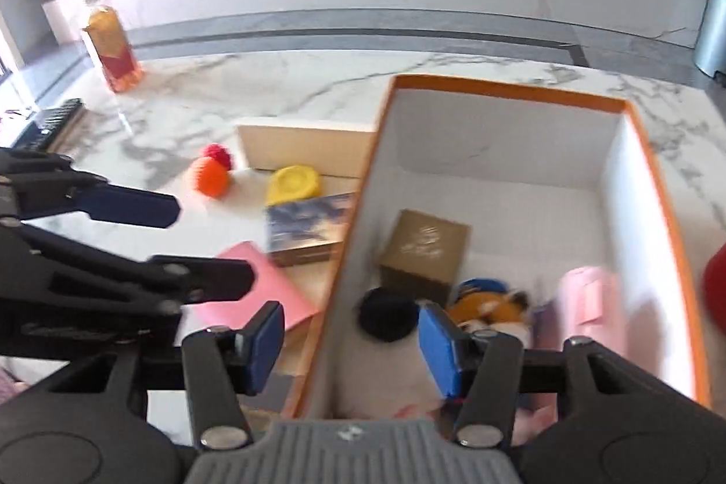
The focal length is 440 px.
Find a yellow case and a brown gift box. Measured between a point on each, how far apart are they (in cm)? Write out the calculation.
Yellow case: at (293, 183), depth: about 41.7 cm
Brown gift box: at (421, 247), depth: about 32.3 cm
Gap in the image plane: about 12.1 cm
Depth gap = 41.7 - 32.3 = 9.4 cm
Straight-line distance = sqrt(gap in the image plane^2 + depth gap^2) = sqrt(12.1^2 + 9.4^2) = 15.3 cm
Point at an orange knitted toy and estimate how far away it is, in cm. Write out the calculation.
Pixel: (209, 175)
Edge pixels: (208, 198), (213, 143)
Apparent size = sqrt((213 - 208)^2 + (198 - 143)^2) = 55 px
Actual size: about 5.6 cm
Depth = focal length * actual size / apparent size = 440 * 5.6 / 55 = 44.8 cm
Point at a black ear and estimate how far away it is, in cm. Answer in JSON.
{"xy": [518, 298], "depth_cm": 27.3}
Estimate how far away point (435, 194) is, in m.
0.413
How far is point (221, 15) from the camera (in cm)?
180.7
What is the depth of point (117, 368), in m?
0.072
